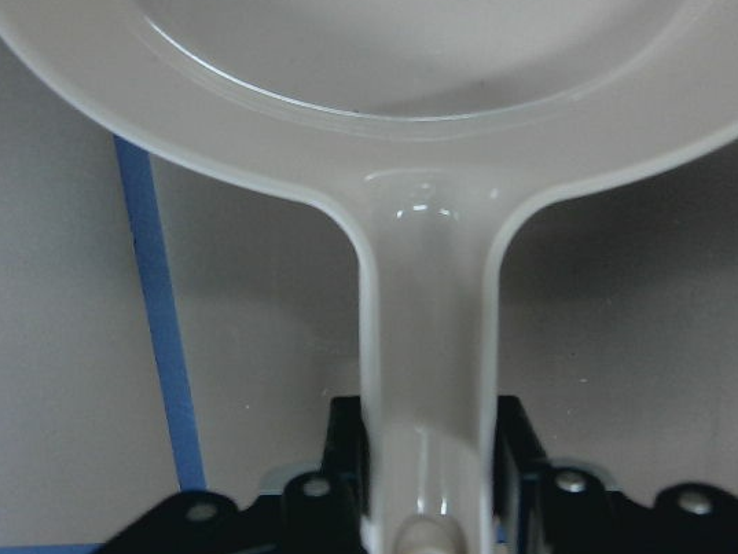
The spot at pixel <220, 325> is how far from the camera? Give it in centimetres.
It's 21.6 cm away.
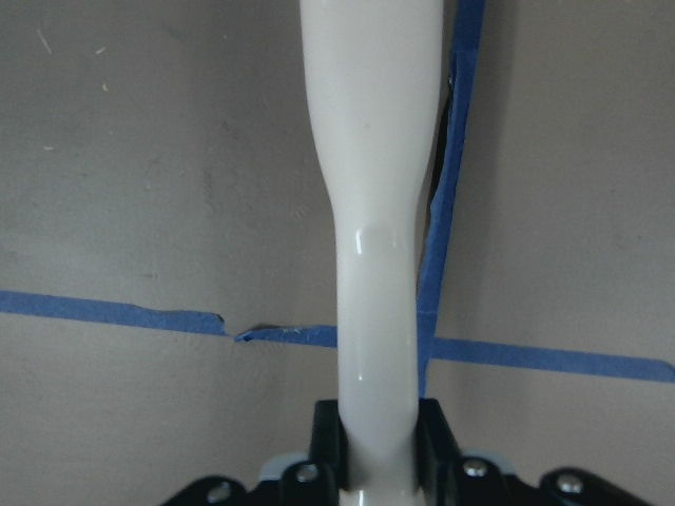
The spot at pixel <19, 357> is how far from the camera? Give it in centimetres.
It's 21.5 cm away.
